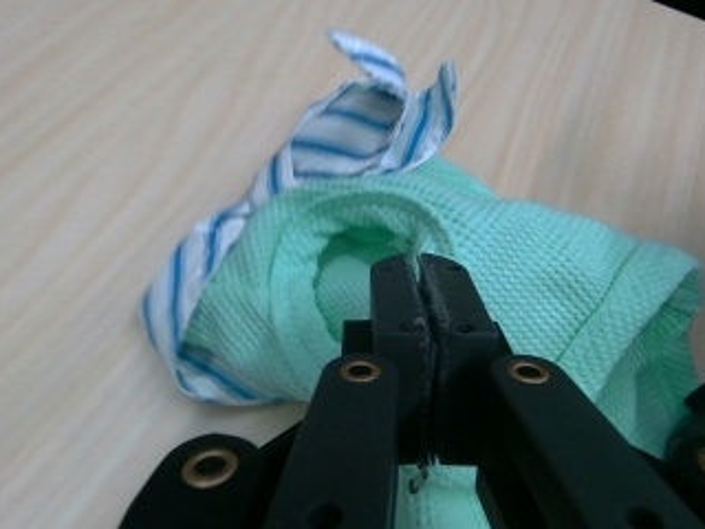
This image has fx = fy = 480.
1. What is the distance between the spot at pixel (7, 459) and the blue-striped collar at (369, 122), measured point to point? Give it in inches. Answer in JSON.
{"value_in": 6.6}
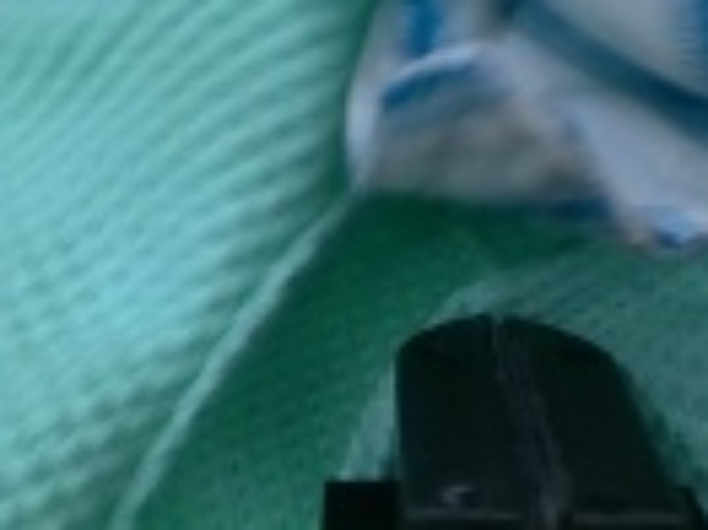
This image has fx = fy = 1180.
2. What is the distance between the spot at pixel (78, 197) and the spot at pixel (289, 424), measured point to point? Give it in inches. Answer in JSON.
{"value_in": 1.0}
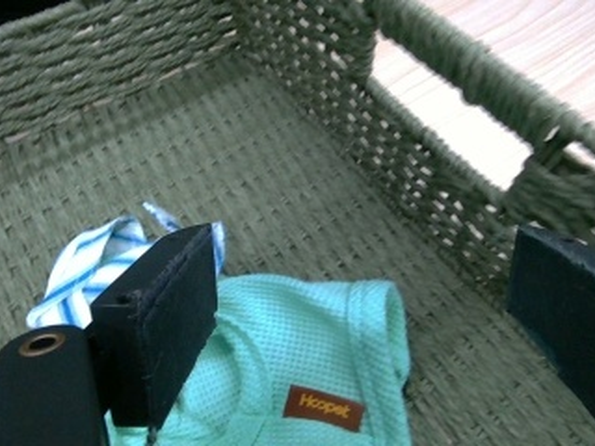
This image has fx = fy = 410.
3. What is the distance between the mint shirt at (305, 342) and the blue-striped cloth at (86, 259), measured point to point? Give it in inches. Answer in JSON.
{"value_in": 4.4}
